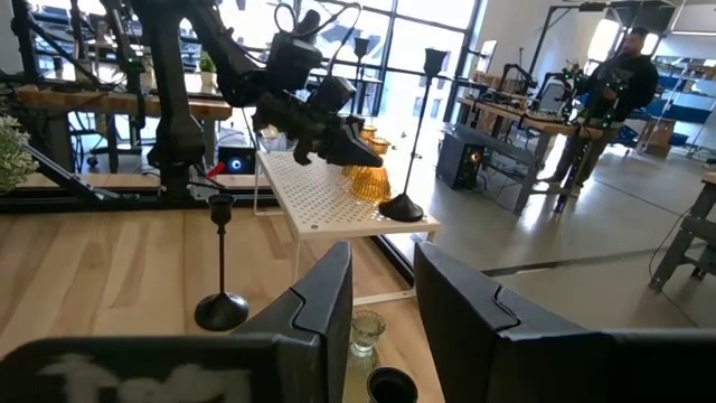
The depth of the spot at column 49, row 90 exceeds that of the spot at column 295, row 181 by 0.81 m.
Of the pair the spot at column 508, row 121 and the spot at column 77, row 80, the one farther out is the spot at column 508, row 121.
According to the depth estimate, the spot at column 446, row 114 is 4.72 m from the camera.
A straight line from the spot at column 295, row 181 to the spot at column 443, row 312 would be 0.53 m long.
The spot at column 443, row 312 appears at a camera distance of 0.08 m.
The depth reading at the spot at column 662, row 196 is 4.47 m.
